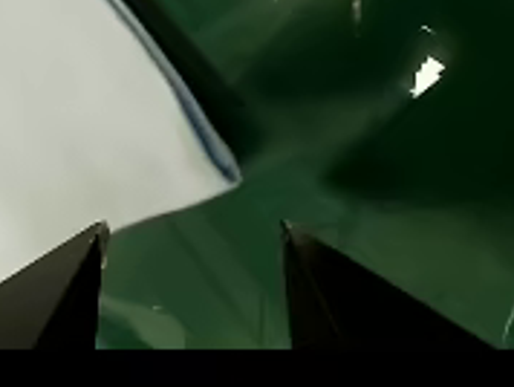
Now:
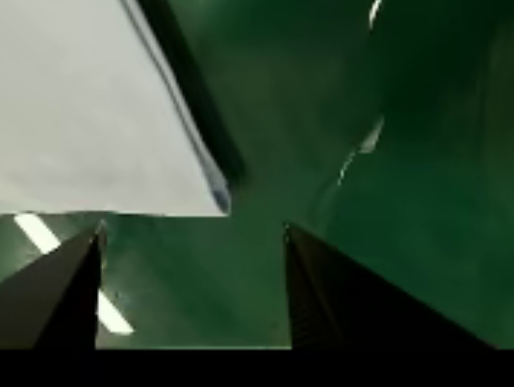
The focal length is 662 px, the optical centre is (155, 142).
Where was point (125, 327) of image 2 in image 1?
out of view
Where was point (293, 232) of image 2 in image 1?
on the gripper
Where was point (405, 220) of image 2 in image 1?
out of view
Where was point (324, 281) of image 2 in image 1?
on the gripper
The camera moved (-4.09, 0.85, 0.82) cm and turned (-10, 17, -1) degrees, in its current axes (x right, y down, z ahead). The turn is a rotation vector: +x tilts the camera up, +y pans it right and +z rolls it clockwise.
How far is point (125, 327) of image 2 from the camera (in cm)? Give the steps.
Match in image 1: out of view, so can't triangulate
Estimated depth ≈ 32.4 cm
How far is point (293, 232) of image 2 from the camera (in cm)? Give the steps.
Match in image 1: it moves with the camera, so can't triangulate
Estimated depth ≈ 15.8 cm
